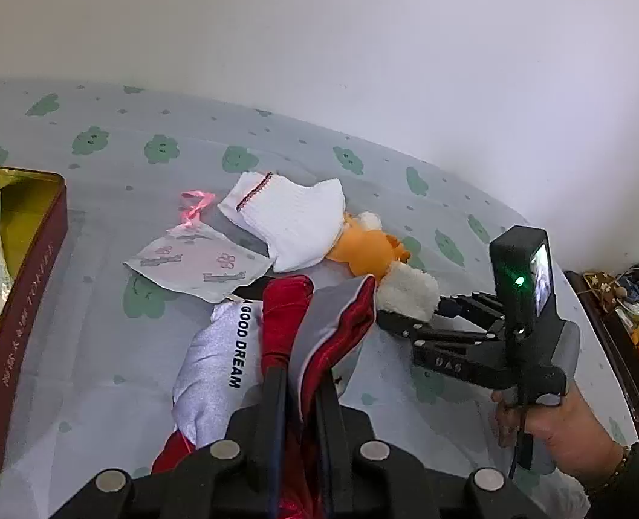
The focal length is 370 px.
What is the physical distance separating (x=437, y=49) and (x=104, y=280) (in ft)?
1.832

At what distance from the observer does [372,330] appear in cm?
32.4

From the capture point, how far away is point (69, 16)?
37.0 centimetres

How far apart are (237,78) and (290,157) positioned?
0.542 feet

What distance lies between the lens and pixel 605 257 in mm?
932

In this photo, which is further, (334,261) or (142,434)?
(334,261)

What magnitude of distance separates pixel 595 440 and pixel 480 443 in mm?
107

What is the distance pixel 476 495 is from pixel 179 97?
581mm

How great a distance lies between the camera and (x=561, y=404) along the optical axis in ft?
0.711

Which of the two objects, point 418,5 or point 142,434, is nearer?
point 142,434

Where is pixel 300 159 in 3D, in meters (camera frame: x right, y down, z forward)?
(-0.026, -0.138, 0.495)

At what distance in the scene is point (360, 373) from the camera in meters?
0.288

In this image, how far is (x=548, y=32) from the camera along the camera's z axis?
46.8 centimetres

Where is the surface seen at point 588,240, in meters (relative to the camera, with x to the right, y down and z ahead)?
(0.776, -0.064, 0.861)

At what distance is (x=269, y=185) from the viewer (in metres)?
0.330

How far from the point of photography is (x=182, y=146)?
41.8 cm

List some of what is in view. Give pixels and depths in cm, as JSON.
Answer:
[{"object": "pink ribbon", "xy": [196, 208], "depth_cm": 34.4}, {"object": "flowered sachet", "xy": [197, 261], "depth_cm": 29.2}]

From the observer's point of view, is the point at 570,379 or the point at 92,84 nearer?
the point at 570,379
